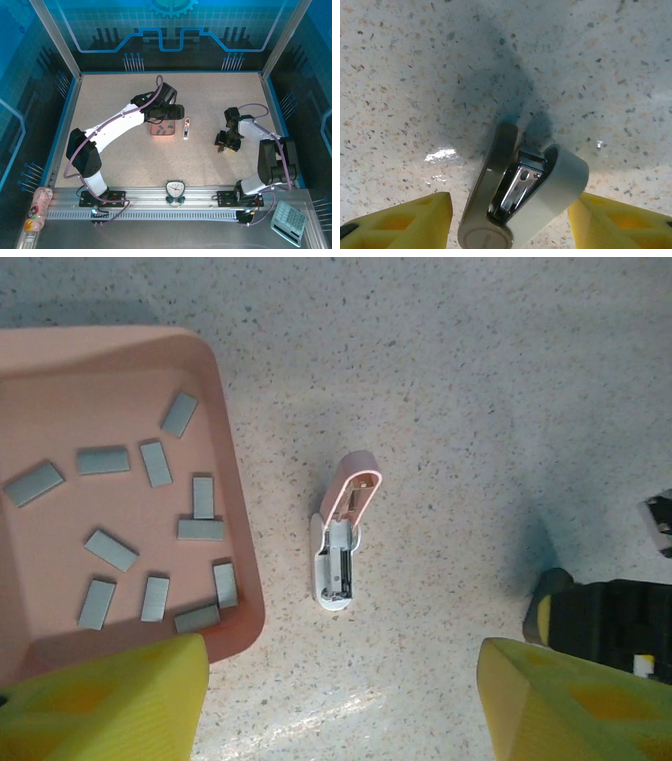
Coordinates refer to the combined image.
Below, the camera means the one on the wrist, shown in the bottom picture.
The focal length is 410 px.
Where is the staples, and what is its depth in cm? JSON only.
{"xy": [110, 550], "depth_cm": 23.3}
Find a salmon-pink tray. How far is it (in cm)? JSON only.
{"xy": [84, 371], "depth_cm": 23.4}
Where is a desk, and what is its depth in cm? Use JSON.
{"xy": [473, 416], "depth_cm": 33.4}
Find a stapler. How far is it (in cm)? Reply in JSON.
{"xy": [336, 562], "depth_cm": 26.7}
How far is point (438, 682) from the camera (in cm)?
30.9
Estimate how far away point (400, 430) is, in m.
0.310
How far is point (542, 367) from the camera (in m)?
0.363
